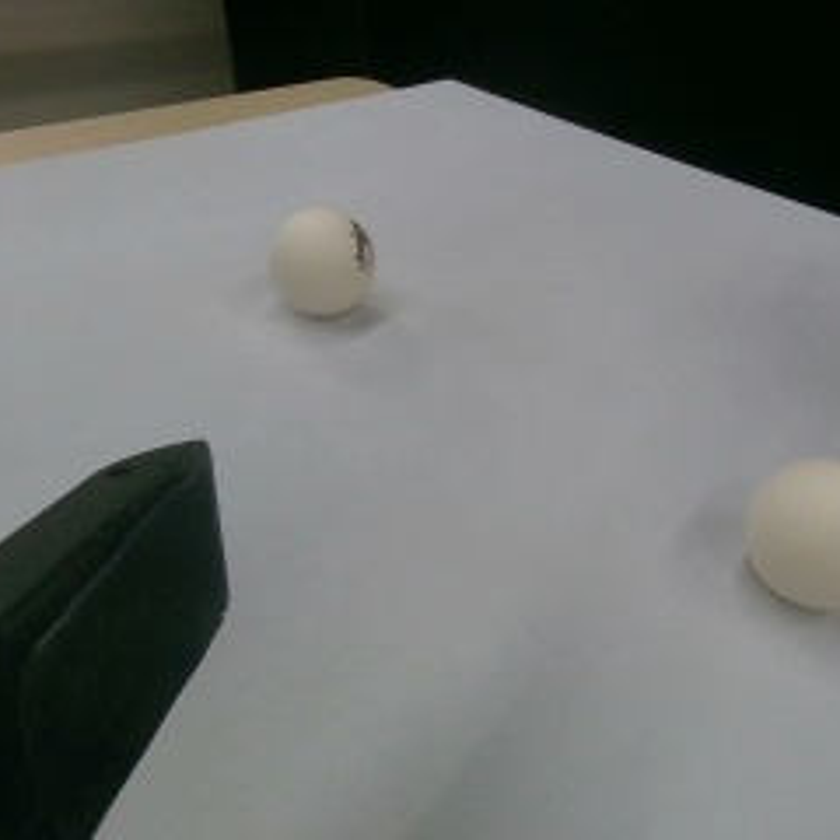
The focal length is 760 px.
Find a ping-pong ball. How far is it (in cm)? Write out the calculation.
Position in the image: (827, 526)
Opposite edges: (826, 460), (826, 607)
Size in the image = 607 - 460 = 147 px
Actual size ~ 3.8 cm
Depth = focal length * actual size / size in the image = 760 * 3.8 / 147 = 19.6 cm
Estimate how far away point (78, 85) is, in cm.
140.1
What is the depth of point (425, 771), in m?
0.161
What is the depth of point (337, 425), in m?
0.246
